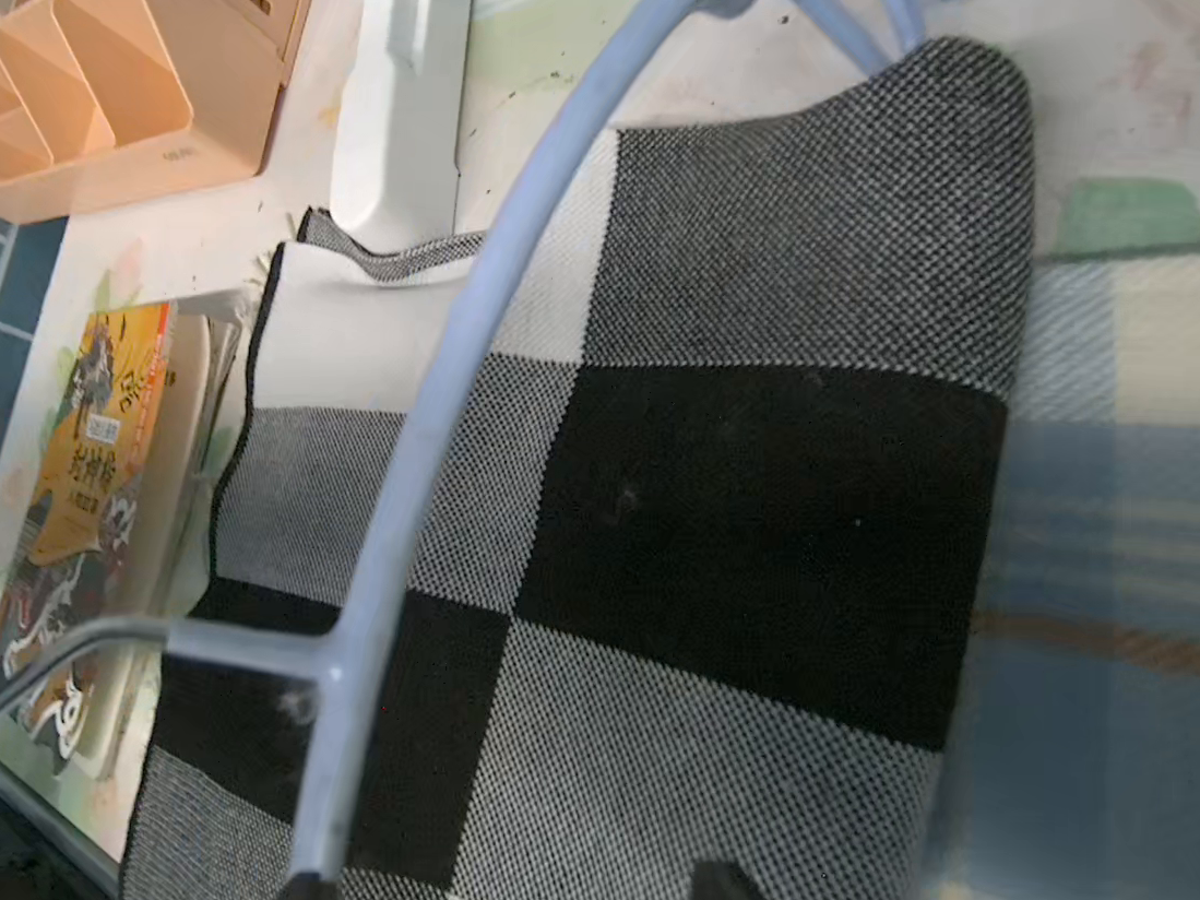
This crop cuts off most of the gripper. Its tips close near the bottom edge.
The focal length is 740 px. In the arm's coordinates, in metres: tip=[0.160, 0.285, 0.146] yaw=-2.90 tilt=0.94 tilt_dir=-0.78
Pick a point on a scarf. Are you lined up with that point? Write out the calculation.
Scarf: at (741, 500)
Where the gripper would land if lowered vertically: (752, 816)
Gap right in the image ≈ 0.004 m
Gap up in the image ≈ 0.073 m
Image right, in the arm's axes = (cos(yaw), sin(yaw)) = (cos(-2.90), sin(-2.90)) = (-0.971, -0.239)
Image up, in the arm's axes = (-sin(yaw), cos(yaw)) = (0.239, -0.971)
Move = gap right × image right + gap up × image up = 0.004 × (-0.971, -0.239) + 0.073 × (0.239, -0.971) = (0.014, -0.072) m
Goal = tip + move = (0.160, 0.285) + (0.014, -0.072) = (0.174, 0.213) m
Length of the move = √(0.014² + (-0.072)²) = 0.073 m
Lined up (within 0.02 m)? 0.073 ≥ 0.02, so no
